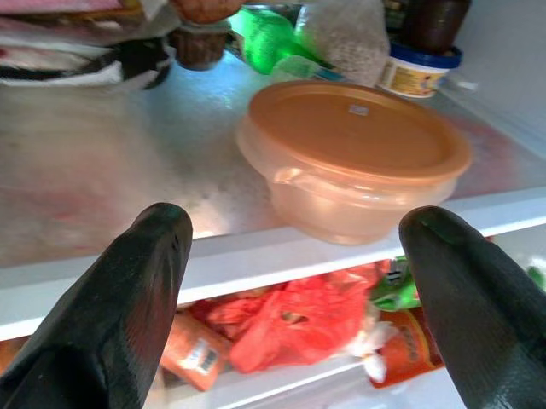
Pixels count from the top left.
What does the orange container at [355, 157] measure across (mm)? 120
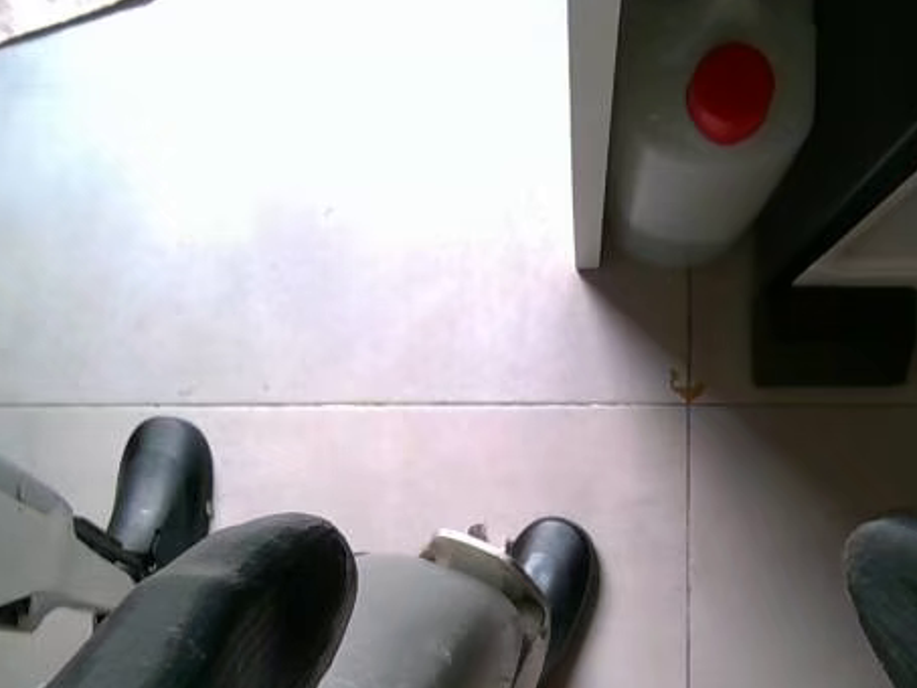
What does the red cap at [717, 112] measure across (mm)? 40
